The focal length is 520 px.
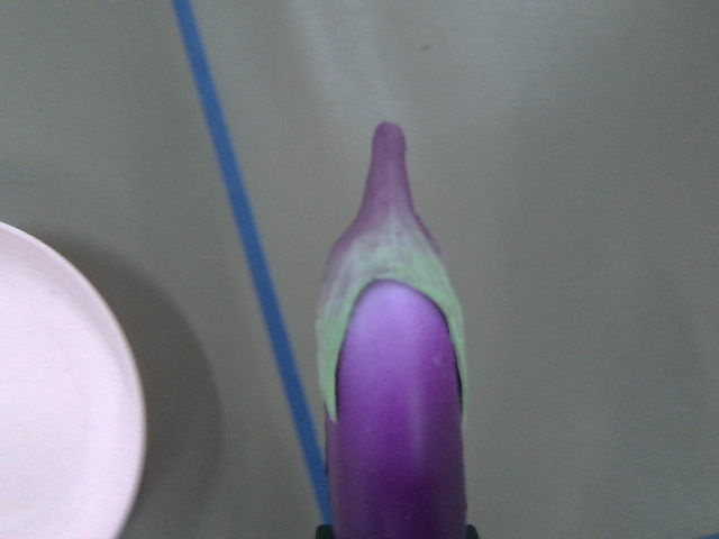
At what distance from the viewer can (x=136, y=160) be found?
27.6 centimetres

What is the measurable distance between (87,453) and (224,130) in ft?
0.588

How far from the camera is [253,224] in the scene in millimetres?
274

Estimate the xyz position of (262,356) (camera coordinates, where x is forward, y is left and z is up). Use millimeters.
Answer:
(271, 51, -44)

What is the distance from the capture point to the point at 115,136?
0.277m

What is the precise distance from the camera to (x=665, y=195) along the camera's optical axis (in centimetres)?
27.8

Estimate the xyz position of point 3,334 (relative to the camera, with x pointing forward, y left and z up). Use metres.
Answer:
(0.265, 0.182, -0.032)

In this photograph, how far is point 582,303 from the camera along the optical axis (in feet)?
0.902

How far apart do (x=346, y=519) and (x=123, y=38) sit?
28.3cm

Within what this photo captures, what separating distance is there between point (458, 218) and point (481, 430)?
0.364 ft

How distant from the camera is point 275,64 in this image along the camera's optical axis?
0.913ft

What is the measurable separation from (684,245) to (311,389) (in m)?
0.212

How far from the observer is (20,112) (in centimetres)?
27.6

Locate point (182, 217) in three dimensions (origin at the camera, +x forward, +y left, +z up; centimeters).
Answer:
(27.4, 9.3, 2.9)

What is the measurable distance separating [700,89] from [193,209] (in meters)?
0.277

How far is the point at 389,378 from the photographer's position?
0.293 feet

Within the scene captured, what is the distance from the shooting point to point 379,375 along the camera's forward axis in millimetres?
90

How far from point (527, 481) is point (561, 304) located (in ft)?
0.306
